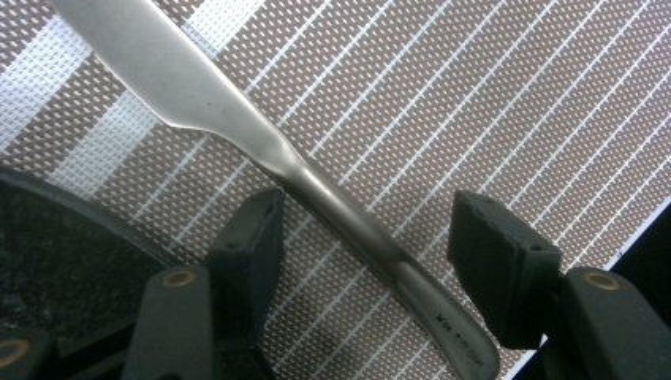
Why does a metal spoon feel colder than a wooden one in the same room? Metal conducts heat away from your hand faster than wood does, so it feels colder even at the same temperature.
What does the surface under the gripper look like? It is a woven grey-brown mat or cloth with white stripes.
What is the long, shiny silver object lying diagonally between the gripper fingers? It is a metal table knife.
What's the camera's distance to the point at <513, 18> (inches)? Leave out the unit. 4.5
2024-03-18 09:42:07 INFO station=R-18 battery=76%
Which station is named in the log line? The log line names station R-18.
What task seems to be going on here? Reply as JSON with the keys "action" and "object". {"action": "picking up or putting down", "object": "knife"}
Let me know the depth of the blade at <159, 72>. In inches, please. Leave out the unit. 3.8
